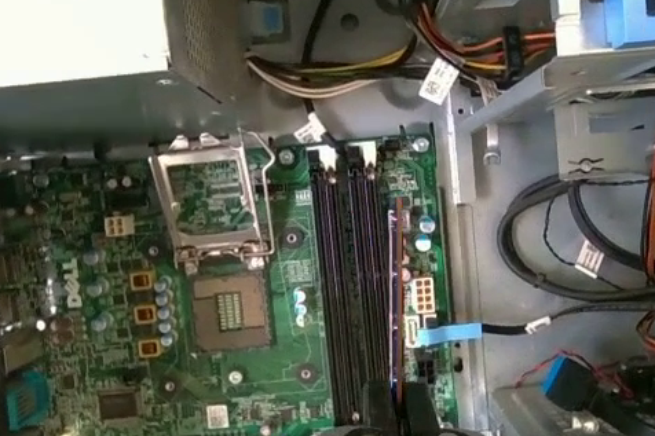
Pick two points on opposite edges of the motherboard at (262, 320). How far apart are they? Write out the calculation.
True size: about 22.6 cm
Edge pixels: (40, 349), (448, 297)
Size in the image = sqrt((448 - 40)^2 + (349 - 297)^2) = 411 px
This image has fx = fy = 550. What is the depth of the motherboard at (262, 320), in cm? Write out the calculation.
Distance = focal length * true size / size in the image = 550 * 22.6 / 411 = 30.2 cm
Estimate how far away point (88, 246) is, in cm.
29.3
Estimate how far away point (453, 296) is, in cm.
31.0
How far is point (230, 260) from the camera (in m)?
0.294
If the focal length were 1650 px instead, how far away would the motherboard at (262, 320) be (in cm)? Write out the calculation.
Distance = focal length * true size / size in the image = 1650 * 22.6 / 411 = 90.7 cm
